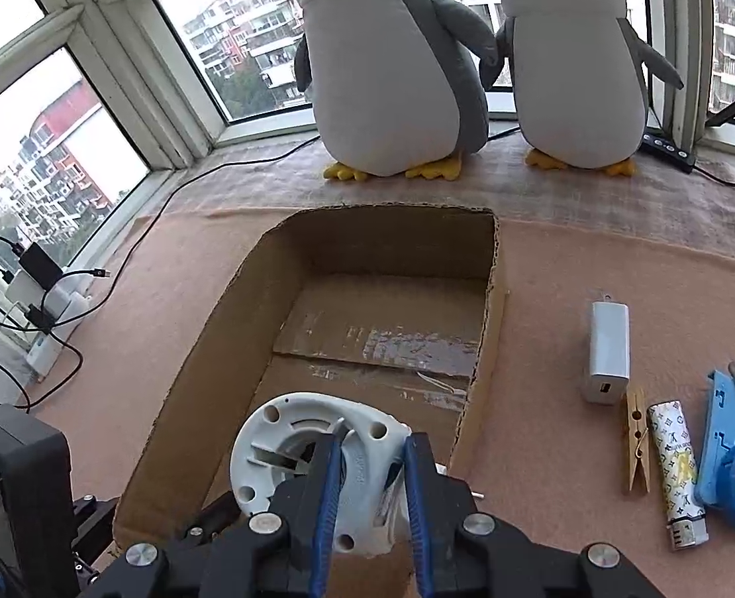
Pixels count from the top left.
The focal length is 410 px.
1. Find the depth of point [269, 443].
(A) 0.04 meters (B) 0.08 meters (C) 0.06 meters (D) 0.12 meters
D
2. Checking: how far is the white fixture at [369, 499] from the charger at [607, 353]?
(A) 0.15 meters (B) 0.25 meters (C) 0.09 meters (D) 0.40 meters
A
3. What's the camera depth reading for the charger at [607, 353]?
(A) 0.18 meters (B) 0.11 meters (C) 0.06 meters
A
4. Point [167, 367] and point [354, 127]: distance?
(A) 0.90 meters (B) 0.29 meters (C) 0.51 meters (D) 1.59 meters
B
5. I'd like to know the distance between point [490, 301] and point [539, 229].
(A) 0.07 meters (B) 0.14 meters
B
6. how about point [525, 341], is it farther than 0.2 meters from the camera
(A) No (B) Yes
B
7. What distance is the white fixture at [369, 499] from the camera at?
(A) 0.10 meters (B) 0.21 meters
A
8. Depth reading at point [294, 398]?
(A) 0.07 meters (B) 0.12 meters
B
